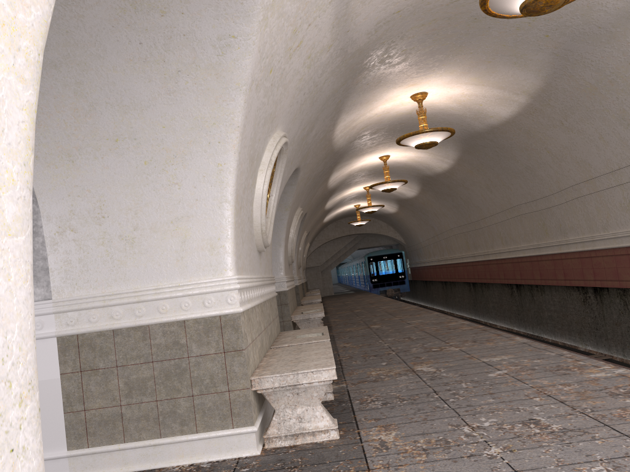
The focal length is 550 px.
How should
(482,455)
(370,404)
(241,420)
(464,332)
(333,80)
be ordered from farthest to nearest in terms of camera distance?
(464,332) → (333,80) → (370,404) → (241,420) → (482,455)

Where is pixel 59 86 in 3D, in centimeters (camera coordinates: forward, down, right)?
(342, -93, -160)

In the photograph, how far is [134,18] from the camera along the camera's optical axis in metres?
3.11

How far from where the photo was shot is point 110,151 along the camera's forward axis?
12.2 ft

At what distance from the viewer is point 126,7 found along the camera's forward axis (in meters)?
3.04

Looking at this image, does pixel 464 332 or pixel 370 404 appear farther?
pixel 464 332

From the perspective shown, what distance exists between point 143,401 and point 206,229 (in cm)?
126

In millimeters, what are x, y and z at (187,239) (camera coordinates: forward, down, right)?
(3842, 28, -895)

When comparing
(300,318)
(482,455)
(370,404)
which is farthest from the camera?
(300,318)

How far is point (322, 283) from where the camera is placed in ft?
101

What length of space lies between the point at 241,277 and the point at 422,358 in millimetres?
3396

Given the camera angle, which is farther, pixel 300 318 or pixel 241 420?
pixel 300 318

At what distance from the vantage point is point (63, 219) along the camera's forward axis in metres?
3.82

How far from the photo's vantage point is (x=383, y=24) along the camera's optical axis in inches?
233

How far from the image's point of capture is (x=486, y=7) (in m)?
4.66

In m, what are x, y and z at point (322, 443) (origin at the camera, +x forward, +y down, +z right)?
(3.78, 1.44, 0.05)

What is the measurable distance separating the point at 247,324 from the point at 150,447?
3.46ft

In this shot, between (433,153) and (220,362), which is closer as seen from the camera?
(220,362)

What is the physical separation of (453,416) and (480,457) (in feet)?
2.86

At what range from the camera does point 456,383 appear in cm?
504

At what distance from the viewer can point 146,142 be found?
3.70m

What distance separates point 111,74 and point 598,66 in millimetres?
6303

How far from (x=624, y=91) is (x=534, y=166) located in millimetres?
3652
